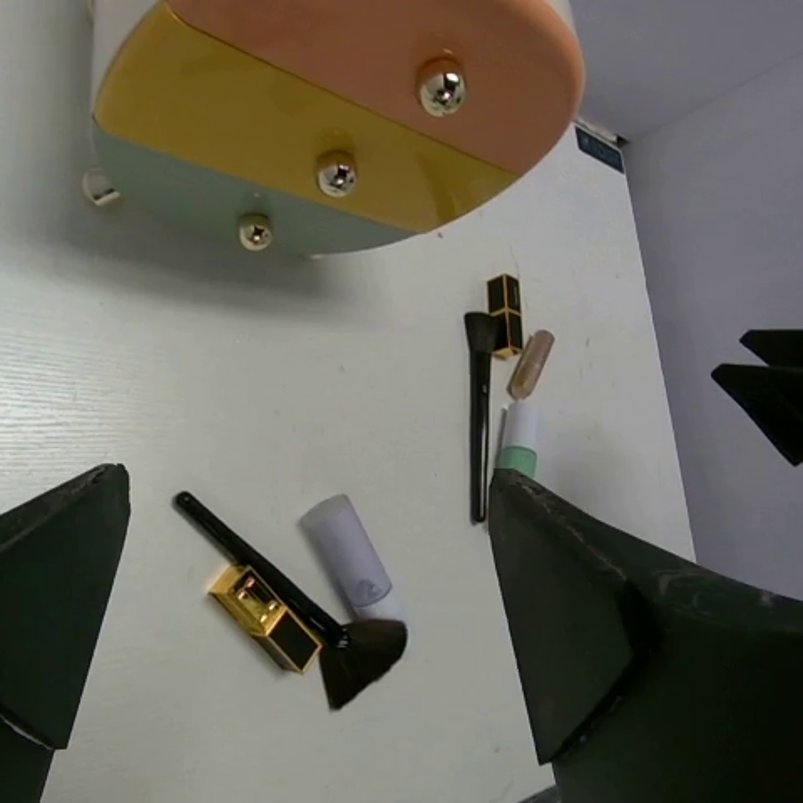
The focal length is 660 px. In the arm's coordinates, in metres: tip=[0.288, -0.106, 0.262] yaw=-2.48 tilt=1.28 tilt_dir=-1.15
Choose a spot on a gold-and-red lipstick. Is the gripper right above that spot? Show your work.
Gold-and-red lipstick: at (261, 614)
Where the gripper would land: (19, 555)
Error right in the image ≈ 0.136 m
Error up in the image ≈ -0.027 m
Image right, in the arm's axes = (cos(yaw), sin(yaw)) = (cos(-2.48), sin(-2.48)) = (-0.789, -0.614)
Image up, in the arm's axes = (-sin(yaw), cos(yaw)) = (0.614, -0.789)
Move = error right × image right + error up × image up = 0.136 × (-0.789, -0.614) + (-0.027) × (0.614, -0.789) = (-0.124, -0.062) m
Goal = tip + move = (0.288, -0.106) + (-0.124, -0.062) = (0.164, -0.168) m
Length of the move = √((-0.124)² + (-0.062)²) = 0.139 m
Lined up (within 0.02 m)? 0.139 ≥ 0.02, so no
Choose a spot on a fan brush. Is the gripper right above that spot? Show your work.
Fan brush: at (365, 656)
Where the gripper would land: (19, 555)
Error right in the image ≈ 0.218 m
Error up in the image ≈ -0.053 m
Image right, in the arm's axes = (cos(yaw), sin(yaw)) = (cos(-2.48), sin(-2.48)) = (-0.789, -0.614)
Image up, in the arm's axes = (-sin(yaw), cos(yaw)) = (0.614, -0.789)
Move = error right × image right + error up × image up = 0.218 × (-0.789, -0.614) + (-0.053) × (0.614, -0.789) = (-0.205, -0.092) m
Goal = tip + move = (0.288, -0.106) + (-0.205, -0.092) = (0.083, -0.198) m
Length of the move = √((-0.205)² + (-0.092)²) = 0.225 m
Lined up (within 0.02 m)? 0.225 ≥ 0.02, so no
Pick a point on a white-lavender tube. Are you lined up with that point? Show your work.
White-lavender tube: at (350, 554)
Where the gripper would land: (19, 555)
Error right in the image ≈ 0.197 m
Error up in the image ≈ 0.011 m
Image right, in the arm's axes = (cos(yaw), sin(yaw)) = (cos(-2.48), sin(-2.48)) = (-0.789, -0.614)
Image up, in the arm's axes = (-sin(yaw), cos(yaw)) = (0.614, -0.789)
Move = error right × image right + error up × image up = 0.197 × (-0.789, -0.614) + 0.011 × (0.614, -0.789) = (-0.149, -0.130) m
Goal = tip + move = (0.288, -0.106) + (-0.149, -0.130) = (0.139, -0.236) m
Length of the move = √((-0.149)² + (-0.130)²) = 0.198 m
Lined up (within 0.02 m)? 0.198 ≥ 0.02, so no
